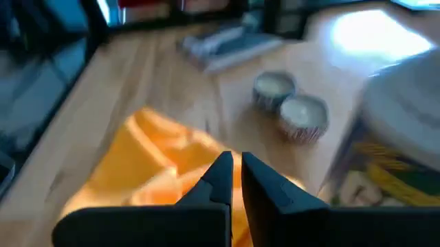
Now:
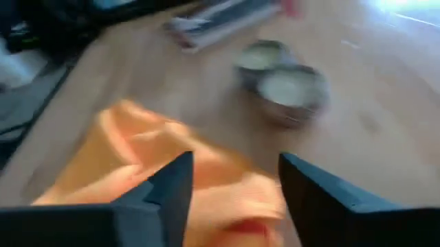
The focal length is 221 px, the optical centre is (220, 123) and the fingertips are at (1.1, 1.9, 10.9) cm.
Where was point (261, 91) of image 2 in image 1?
[278, 114]
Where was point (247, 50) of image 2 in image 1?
[260, 78]
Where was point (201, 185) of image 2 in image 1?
[236, 187]
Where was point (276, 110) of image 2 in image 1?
[290, 129]
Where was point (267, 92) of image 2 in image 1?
[283, 115]
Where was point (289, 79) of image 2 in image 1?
[300, 106]
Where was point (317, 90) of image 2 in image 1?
[323, 117]
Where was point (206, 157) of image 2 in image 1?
[237, 164]
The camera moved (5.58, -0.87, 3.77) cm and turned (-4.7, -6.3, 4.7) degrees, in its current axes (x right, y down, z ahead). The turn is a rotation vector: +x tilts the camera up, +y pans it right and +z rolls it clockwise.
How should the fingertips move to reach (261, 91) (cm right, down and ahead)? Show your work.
Same point in image 1: (278, 114)
Lens distortion: small
Corrected for the turn = (278, 114) rotated by (4.7, 6.3, -4.7) degrees = (304, 89)
Disparity in x = 304 - 261 = 43 px
Pixels from centre = 304 - 220 = 84 px
Depth = (focal length * move right - pixels from centre * move ahead) / disparity = (221 * 5.58 - 84 * 3.77) / 43 = (1233.18 - 316.68) / 43 = 916.5 / 43 = 21.3 cm
Right of the camera = (x - centre x) * depth / focal length = (261 - 220) * 21.3 / 221 = 4.0 cm
Down from the camera = (y - centre y) * depth / focal length = (91 - 123) * 21.3 / 221 = -3.1 cm
From the fingertips = (right, down, depth) - fingertips = (4.0, -3.1, 21.3) - (1.1, 1.9, 10.9) = (2.9, -5.0, 10.4) cm
Between the fingers? no
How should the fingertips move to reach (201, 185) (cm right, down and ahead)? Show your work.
Same point in image 1: (236, 187)
Lens distortion: small
Corrected for the turn = (236, 187) rotated by (4.7, 6.3, -4.7) degrees = (265, 166)
Disparity in x = 265 - 201 = 64 px
Pixels from centre = 265 - 220 = 45 px
Depth = (focal length * move right - pixels from centre * move ahead) / disparity = (221 * 5.58 - 45 * 3.77) / 64 = (1233.18 - 169.65) / 64 = 1063.53 / 64 = 16.6 cm
Right of the camera = (x - centre x) * depth / focal length = (201 - 220) * 16.6 / 221 = -1.4 cm
Down from the camera = (y - centre y) * depth / focal length = (185 - 123) * 16.6 / 221 = 4.7 cm
From the fingertips = (right, down, depth) - fingertips = (-1.4, 4.7, 16.6) - (1.1, 1.9, 10.9) = (-2.5, 2.8, 5.7) cm
Between the fingers? no
